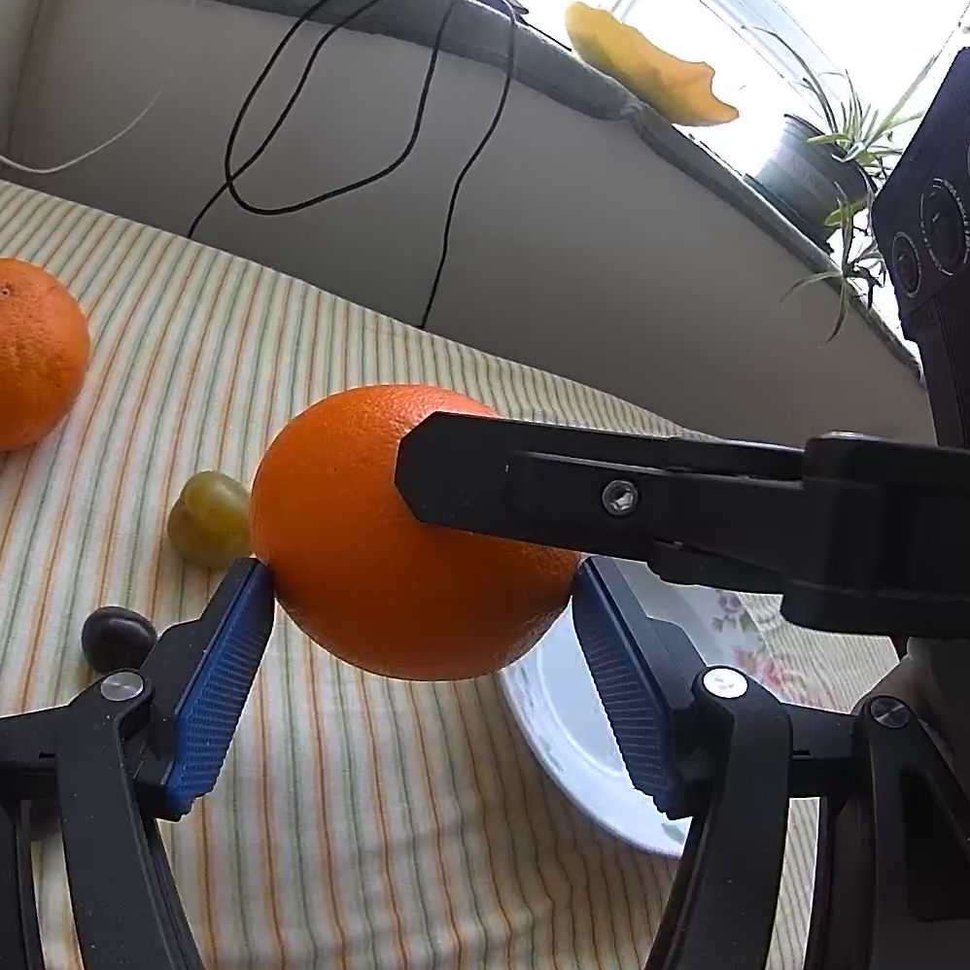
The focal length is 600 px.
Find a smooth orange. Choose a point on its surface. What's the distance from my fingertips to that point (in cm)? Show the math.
Where the fingertips would meet: pixel (423, 566), depth ≈ 13.1 cm
Smooth orange: pixel (405, 597), depth ≈ 10.3 cm
Ahead = object depth - fingertip depth = 10.3 - 13.1 = -2.8 cm
Right of the fingertips ≈ -0.3 cm
Down from the fingertips ≈ -0.2 cm
Total distance = √(ahead² + right² + down²) = √((-2.8)² + (-0.3)² + (-0.2)²) = 2.8 cm
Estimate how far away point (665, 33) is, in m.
1.029
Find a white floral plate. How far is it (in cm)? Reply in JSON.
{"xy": [568, 728], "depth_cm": 20.8}
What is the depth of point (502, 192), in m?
0.463
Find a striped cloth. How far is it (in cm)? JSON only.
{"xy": [378, 860], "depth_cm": 14.5}
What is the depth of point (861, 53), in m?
1.001
